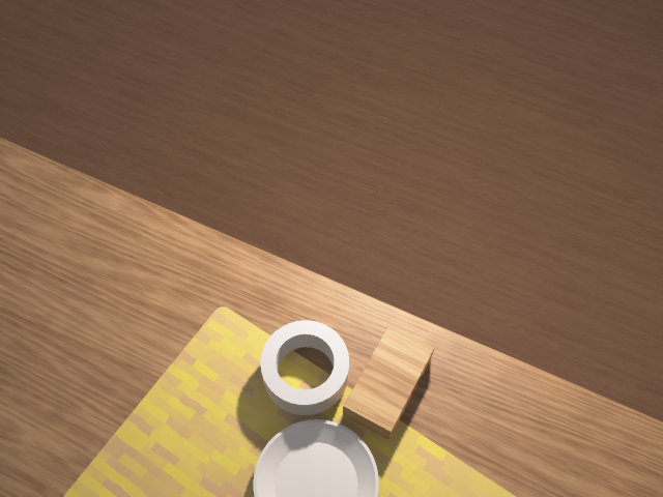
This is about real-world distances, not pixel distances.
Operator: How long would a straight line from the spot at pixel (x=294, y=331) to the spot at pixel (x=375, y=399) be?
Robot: 13.8 cm.
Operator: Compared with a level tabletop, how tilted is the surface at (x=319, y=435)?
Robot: 34 degrees.
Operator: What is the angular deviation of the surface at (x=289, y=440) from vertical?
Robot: 55 degrees.
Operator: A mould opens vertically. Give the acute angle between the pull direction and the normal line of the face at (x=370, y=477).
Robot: 36 degrees.
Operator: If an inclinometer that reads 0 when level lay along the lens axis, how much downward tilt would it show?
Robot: 62 degrees.
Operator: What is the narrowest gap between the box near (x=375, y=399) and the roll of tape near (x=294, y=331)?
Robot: 1.3 cm.
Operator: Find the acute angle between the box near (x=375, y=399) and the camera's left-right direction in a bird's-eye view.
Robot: 61 degrees.
